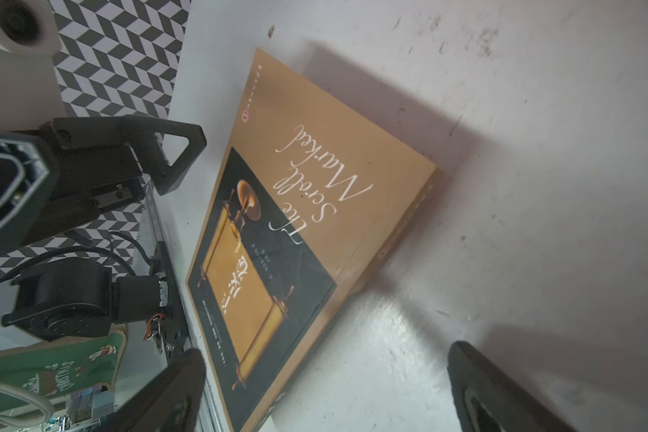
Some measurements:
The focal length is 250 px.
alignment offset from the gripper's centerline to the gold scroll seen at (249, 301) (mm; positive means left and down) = (37, 31)
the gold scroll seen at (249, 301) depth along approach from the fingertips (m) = 0.059
